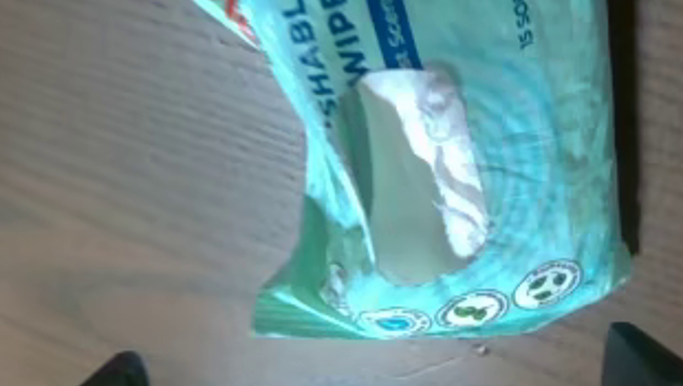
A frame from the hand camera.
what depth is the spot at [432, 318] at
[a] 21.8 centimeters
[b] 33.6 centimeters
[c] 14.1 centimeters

[c] 14.1 centimeters

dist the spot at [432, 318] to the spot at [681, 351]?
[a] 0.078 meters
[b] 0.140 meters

[a] 0.078 meters

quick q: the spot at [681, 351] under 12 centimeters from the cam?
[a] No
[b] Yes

[a] No

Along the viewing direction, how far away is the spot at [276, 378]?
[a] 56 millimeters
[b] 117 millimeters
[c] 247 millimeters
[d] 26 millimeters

[c] 247 millimeters

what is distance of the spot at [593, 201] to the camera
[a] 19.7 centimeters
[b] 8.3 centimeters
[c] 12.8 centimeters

[c] 12.8 centimeters

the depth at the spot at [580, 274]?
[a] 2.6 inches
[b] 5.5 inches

[b] 5.5 inches

